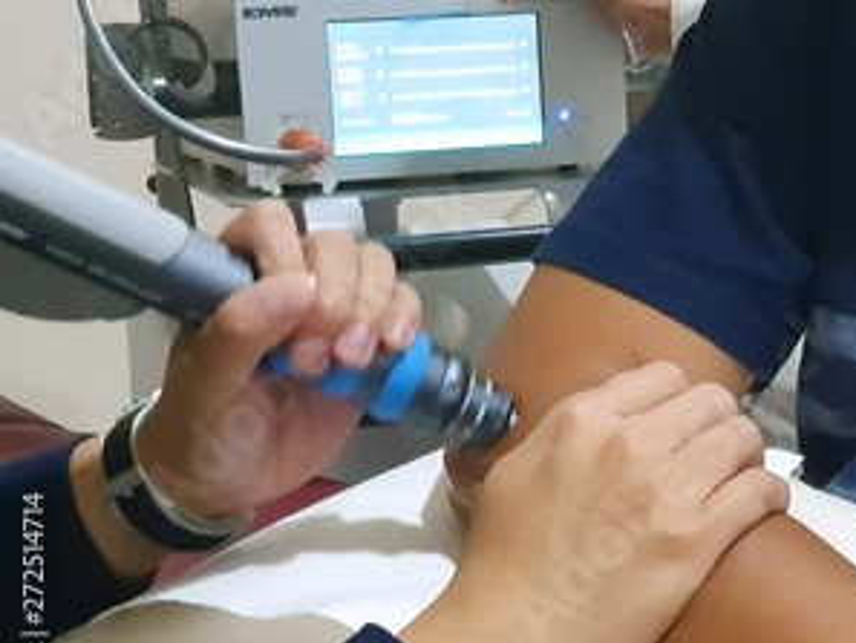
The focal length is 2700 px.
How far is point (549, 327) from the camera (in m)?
1.35
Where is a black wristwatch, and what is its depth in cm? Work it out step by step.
Pixel: (151, 497)
Endpoints: (105, 439), (203, 549)
Span in pixels = sqrt((203 - 105)**2 + (549 - 439)**2) = 147 px
True span ~ 7.2 cm
Depth = focal length * true span / span in pixels = 2700 * 7.2 / 147 = 132.2 cm
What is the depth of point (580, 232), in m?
1.37
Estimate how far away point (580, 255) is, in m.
1.36
